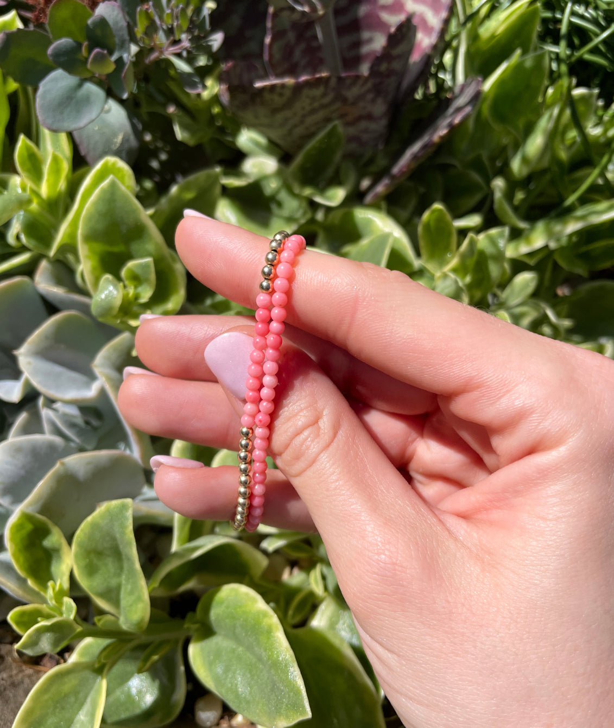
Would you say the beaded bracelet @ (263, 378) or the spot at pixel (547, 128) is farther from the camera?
The spot at pixel (547, 128).
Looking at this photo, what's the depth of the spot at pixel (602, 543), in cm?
19.2 cm.
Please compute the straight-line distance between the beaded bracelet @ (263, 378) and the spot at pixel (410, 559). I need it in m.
0.052 m.
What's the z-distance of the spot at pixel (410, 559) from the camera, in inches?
7.6 in.
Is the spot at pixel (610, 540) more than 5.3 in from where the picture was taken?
Yes.
